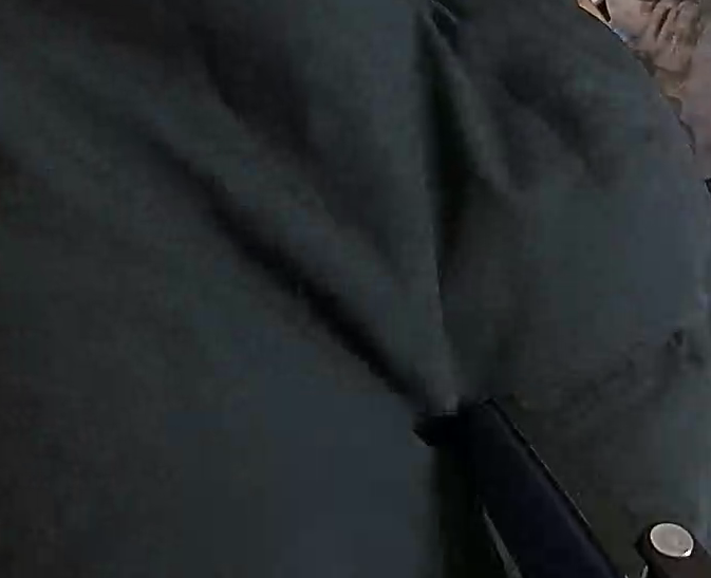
Where along the depth axis is the spot at <333, 334>, counting from the camera? Roughly is fine.
=> 104 mm
Is it more than 100 mm from the camera to the spot at <38, 184>? (Y/N)
=> N
Estimate the distance between the camera and the spot at <161, 232>. Roughly is fine.
=> 90 mm
